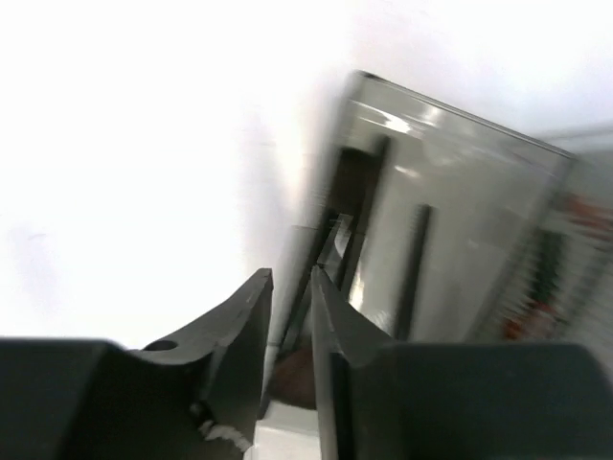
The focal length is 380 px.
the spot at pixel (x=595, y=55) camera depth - 250 mm
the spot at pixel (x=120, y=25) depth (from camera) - 225 mm
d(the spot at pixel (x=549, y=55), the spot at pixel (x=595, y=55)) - 32 mm
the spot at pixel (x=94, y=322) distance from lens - 251 mm
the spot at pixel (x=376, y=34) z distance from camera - 237 mm
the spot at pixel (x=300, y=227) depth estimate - 252 mm
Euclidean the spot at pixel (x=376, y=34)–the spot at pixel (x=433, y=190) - 107 mm
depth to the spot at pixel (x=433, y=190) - 255 mm
